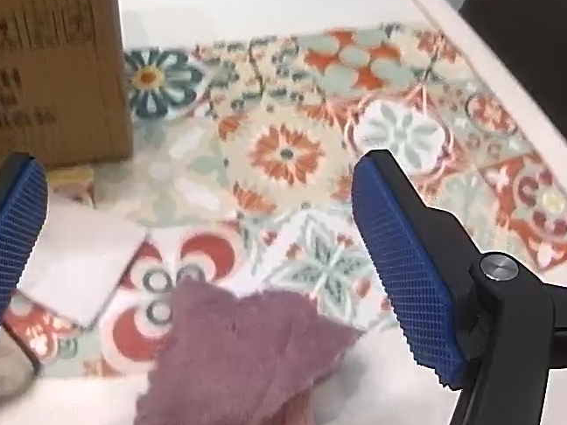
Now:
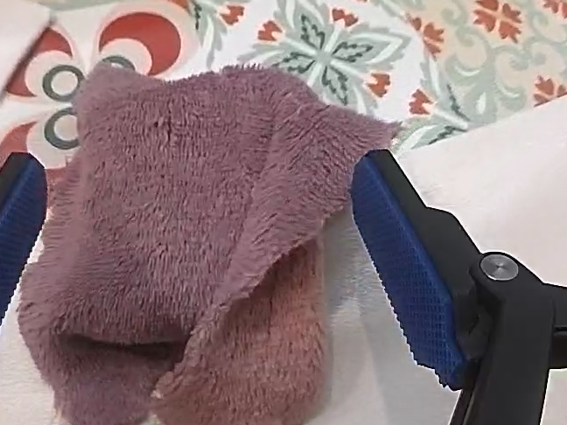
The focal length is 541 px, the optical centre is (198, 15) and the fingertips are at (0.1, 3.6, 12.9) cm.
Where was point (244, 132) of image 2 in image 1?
[275, 331]
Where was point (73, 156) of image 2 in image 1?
[168, 331]
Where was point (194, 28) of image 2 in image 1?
[244, 247]
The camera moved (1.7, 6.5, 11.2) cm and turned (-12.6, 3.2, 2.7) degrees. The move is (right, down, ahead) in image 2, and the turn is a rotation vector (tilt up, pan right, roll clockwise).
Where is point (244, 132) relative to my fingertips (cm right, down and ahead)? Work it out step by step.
In image 1: (275, 331)
Lens distortion: too large to triangulate
Depth ≈ 14.1 cm
Right of the camera = (x − centre x) × depth / focal length = (244 − 198) × 14.1 / 541 = 1.2 cm
Down from the camera = (y − centre y) × depth / focal length = (132 − 15) × 14.1 / 541 = 3.0 cm
From the fingertips = (right, down, depth) − fingertips = (1.2, 3.0, 14.1) − (0.1, 3.6, 12.9) = (1.1, -0.6, 1.2) cm
Between the fingers? maybe
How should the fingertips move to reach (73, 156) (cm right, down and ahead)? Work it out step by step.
In image 1: (168, 331)
Lens distortion: noticeable, but triangulation still works here
With the camera's turn undone = (168, 331) rotated by (12.6, -3.2, -2.7) degrees = (153, 190)
Shift in x = 153 − 73 = 80 px
Pixels from centre = 153 − 198 = -45 px
Depth = (focal length × move right − pixels from centre × move ahead) / shift = (541 × 1.7 − (-45) × 11.2) / 80 = (919.7 − (-504)) / 80 = 1423.7 / 80 = 17.8 cm
Right of the camera ≈ -4.3 cm
Down from the camera ≈ 4.9 cm
From the fingertips = (right, down, depth) − fingertips = (-4.3, 4.9, 17.8) − (0.1, 3.6, 12.9) = (-4.4, 1.3, 4.9) cm
Between the fingers? no
